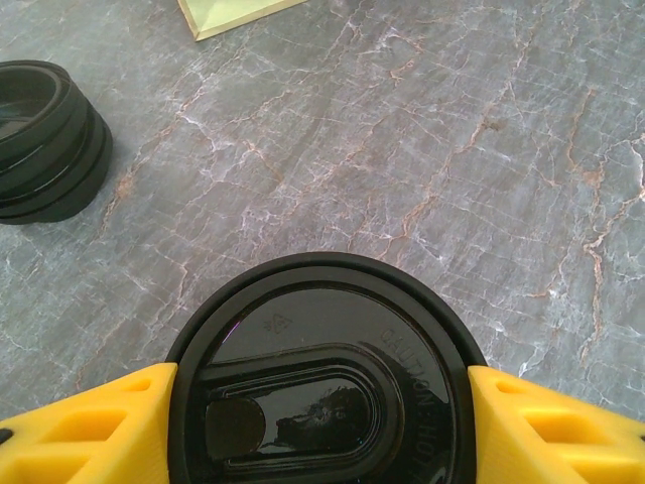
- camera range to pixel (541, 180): 232 mm.
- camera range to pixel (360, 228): 229 mm.
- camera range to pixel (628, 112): 245 mm.
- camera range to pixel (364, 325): 96 mm.
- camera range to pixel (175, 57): 291 mm.
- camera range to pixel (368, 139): 251 mm.
